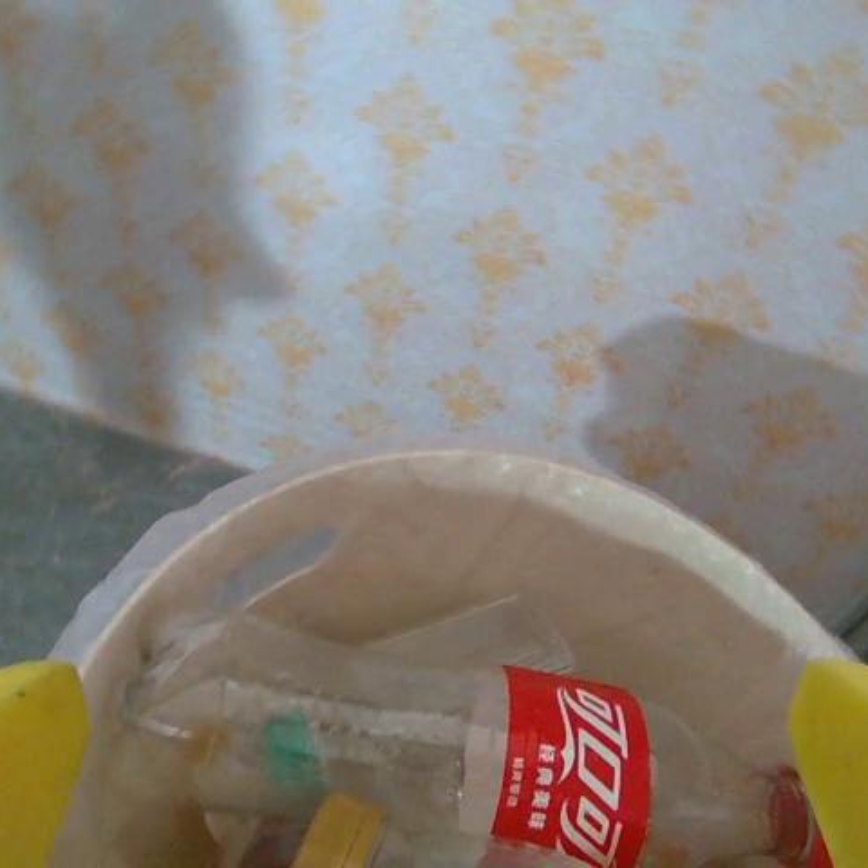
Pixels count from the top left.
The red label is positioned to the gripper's right.
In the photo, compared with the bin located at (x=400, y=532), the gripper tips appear lower.
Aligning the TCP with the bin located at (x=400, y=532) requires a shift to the left.
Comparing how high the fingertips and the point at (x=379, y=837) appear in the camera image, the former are higher.
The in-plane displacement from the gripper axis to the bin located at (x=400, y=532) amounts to 2 cm left and 11 cm down.
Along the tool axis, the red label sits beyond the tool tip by 8 cm.
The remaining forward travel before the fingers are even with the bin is 20 cm.
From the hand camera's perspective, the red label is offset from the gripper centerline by 11 cm down.
